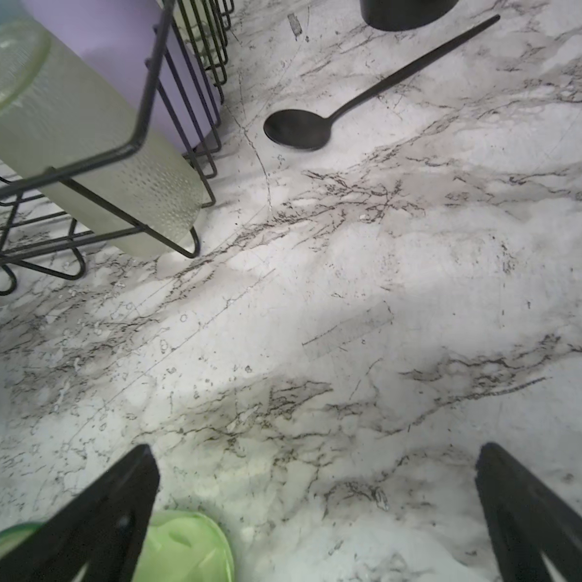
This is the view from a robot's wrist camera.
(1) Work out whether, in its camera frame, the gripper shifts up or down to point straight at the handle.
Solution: up
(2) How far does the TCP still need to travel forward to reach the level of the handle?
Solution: about 0.246 m
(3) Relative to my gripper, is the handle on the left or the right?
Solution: right
